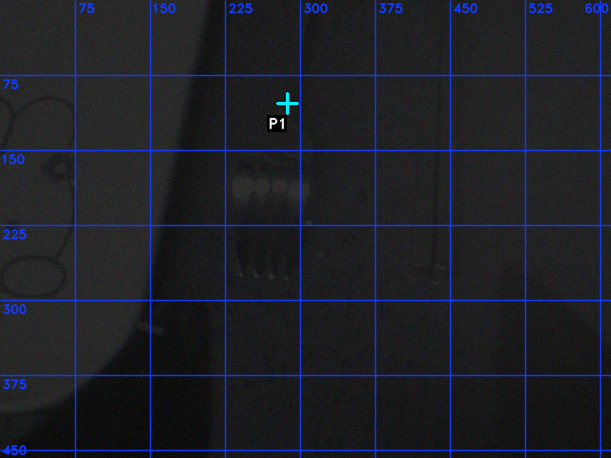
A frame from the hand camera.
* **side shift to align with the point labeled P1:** left: 2.3 centimetres
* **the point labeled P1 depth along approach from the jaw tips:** 16.8 centimetres
